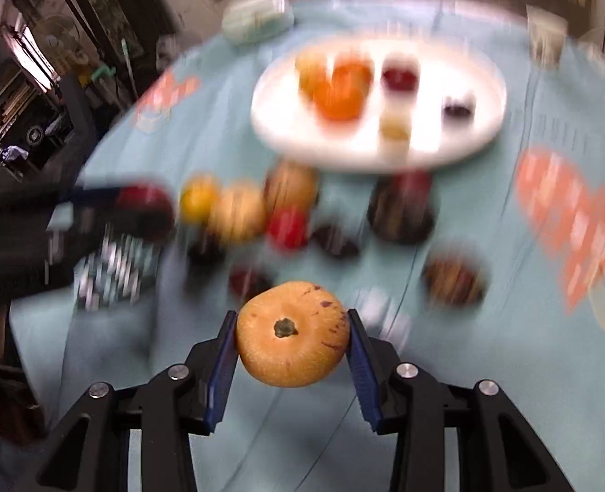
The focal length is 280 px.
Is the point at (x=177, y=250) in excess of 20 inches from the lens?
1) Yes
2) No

2

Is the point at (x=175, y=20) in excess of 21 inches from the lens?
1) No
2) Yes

2

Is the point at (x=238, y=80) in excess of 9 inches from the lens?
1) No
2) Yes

2

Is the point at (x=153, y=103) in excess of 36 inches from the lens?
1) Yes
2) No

2

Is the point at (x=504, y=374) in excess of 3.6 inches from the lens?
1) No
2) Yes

2

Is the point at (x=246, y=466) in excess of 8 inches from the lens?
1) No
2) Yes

1

